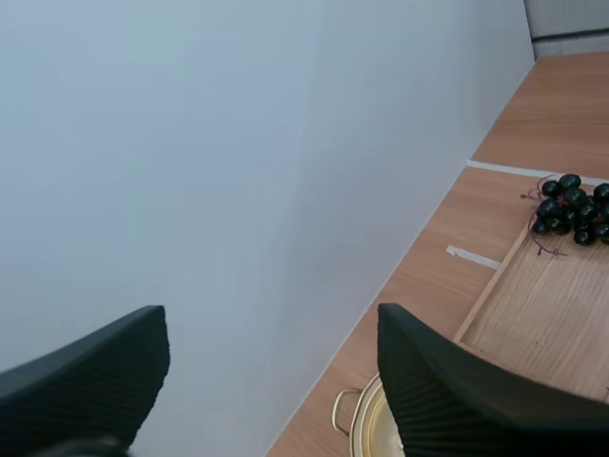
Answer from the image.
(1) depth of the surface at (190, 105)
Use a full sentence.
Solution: The camera's distance to the surface at (190, 105) comes out to 33.6 centimetres.
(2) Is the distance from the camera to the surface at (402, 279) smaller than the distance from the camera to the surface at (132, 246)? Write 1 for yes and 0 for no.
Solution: 0
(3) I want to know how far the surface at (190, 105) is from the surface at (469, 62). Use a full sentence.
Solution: Measured in 3D, the distance from the surface at (190, 105) to the surface at (469, 62) is 45.0 centimetres.
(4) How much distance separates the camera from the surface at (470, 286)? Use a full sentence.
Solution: From the viewpoint of this photo, the surface at (470, 286) is 51.1 centimetres away.
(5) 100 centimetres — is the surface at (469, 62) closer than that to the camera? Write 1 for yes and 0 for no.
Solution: 1
